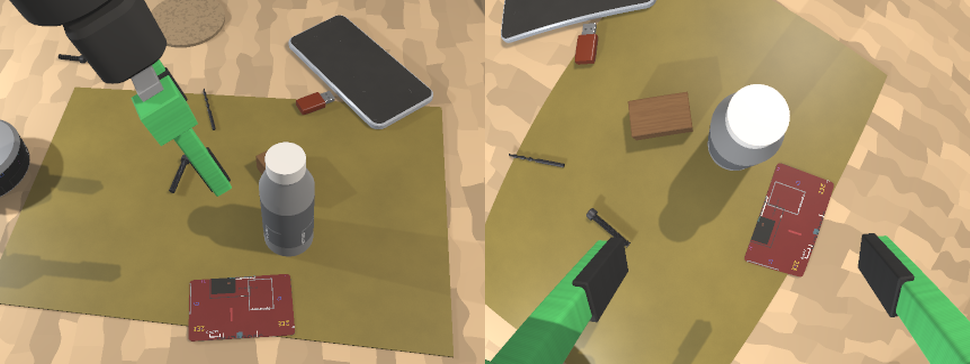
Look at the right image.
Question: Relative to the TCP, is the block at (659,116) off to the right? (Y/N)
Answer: N

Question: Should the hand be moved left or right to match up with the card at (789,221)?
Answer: Right

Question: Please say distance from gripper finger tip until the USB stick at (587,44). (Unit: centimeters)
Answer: 23.1 centimeters

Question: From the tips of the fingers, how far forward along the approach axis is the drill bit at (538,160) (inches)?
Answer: 5.2 inches

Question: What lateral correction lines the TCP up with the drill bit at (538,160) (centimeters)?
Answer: 17.1 centimeters to the left

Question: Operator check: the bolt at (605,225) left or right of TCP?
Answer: Left

